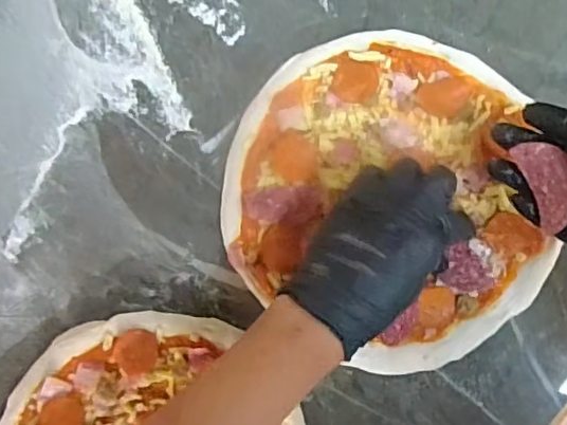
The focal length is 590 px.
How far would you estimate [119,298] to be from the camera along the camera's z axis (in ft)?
1.755

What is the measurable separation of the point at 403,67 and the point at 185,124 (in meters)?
0.200

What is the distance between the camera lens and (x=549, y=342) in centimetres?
47.3

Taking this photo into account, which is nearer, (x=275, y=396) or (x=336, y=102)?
(x=275, y=396)

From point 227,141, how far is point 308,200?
0.310 feet

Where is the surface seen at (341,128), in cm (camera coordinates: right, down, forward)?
(5.0, -7.2, 50.9)

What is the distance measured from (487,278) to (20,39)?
1.551ft

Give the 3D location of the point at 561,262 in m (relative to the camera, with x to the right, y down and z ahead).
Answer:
(0.225, 0.041, 0.469)

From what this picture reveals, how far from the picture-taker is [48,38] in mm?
565

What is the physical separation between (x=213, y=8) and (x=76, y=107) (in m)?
0.155

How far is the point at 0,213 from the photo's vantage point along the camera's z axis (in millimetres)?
560

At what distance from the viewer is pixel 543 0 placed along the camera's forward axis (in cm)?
49.3

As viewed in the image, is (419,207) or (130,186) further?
(130,186)

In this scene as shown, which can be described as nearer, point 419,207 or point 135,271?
point 419,207

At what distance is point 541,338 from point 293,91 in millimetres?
293

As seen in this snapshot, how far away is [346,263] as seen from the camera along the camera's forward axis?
39.6 centimetres

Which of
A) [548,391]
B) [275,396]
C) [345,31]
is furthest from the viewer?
[345,31]

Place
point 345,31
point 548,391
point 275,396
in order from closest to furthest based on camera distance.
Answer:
point 275,396, point 548,391, point 345,31

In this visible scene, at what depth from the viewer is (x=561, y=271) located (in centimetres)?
46.9

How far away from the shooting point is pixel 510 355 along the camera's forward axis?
47.9 cm

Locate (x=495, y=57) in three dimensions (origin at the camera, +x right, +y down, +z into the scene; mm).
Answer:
(180, -132, 495)

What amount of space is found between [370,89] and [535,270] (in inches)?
8.01

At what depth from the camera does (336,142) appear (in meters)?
0.509
